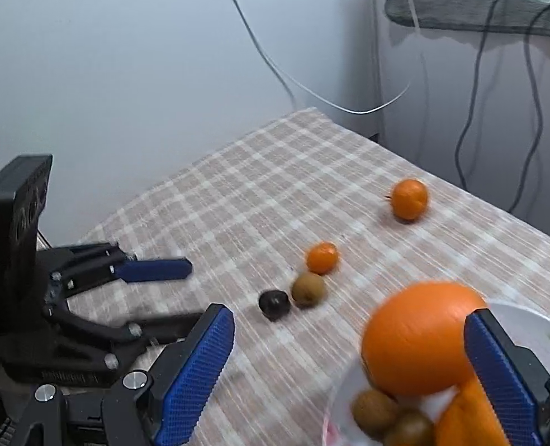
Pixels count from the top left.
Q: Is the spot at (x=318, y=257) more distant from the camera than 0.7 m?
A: no
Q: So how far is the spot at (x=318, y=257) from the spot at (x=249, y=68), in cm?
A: 31.9
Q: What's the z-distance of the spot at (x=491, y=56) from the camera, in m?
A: 0.359
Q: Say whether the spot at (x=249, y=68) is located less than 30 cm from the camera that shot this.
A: no
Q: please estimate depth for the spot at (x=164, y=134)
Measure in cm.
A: 44.9
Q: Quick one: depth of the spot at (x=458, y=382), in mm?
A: 144
